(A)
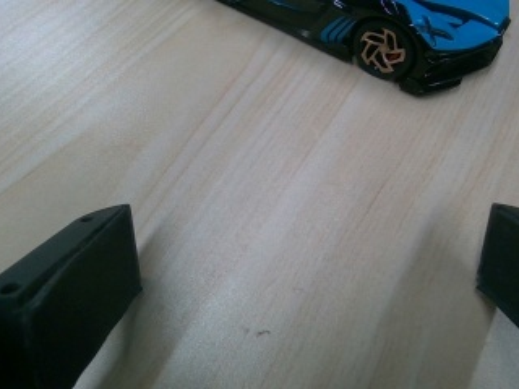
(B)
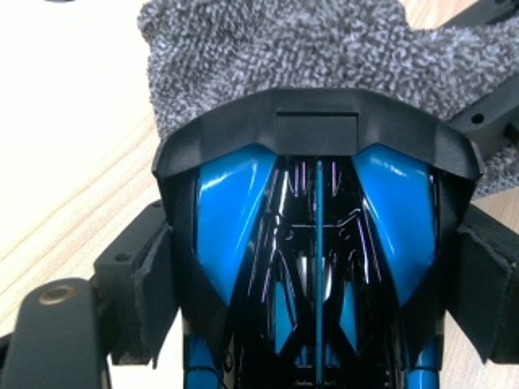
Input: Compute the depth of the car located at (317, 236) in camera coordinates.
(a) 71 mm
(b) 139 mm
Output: a
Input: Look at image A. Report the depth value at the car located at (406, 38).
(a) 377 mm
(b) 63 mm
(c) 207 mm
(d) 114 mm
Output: d
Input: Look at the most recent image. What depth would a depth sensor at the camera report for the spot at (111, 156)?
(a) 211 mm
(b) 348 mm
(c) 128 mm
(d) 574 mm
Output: a
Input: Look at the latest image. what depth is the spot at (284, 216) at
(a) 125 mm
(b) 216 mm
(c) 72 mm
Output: c
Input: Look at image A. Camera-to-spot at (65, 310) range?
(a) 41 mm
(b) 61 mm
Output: b
